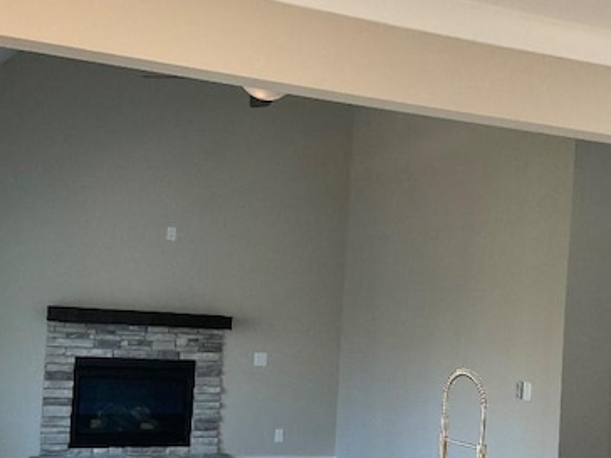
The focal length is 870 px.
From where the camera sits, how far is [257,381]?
8.32 m

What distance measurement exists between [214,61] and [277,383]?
595cm

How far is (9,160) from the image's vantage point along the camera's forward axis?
297 inches

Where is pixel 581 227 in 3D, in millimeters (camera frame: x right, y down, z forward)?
(1751, -8, 5566)

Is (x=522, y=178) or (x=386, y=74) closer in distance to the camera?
(x=386, y=74)

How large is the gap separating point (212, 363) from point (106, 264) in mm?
1340

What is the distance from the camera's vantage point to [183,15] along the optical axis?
109 inches

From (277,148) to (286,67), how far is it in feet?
18.4

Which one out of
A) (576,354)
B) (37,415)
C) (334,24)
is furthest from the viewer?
(37,415)

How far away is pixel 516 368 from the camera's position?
5.91m

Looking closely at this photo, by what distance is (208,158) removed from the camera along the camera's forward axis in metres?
8.21

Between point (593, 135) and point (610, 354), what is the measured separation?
264 centimetres

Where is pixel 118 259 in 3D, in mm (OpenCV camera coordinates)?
(-1684, 275, 7859)

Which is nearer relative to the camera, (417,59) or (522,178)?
(417,59)

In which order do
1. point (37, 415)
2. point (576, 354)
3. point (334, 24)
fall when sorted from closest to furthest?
point (334, 24) → point (576, 354) → point (37, 415)

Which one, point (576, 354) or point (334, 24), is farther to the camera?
point (576, 354)

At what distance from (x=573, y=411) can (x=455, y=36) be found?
3218 mm

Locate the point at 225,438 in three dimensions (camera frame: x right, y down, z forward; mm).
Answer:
(-755, 1986, 8151)

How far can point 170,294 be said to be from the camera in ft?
26.4

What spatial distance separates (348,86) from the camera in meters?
2.97

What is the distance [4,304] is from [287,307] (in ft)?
8.61

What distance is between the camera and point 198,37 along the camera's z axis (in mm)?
2773

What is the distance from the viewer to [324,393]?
336 inches
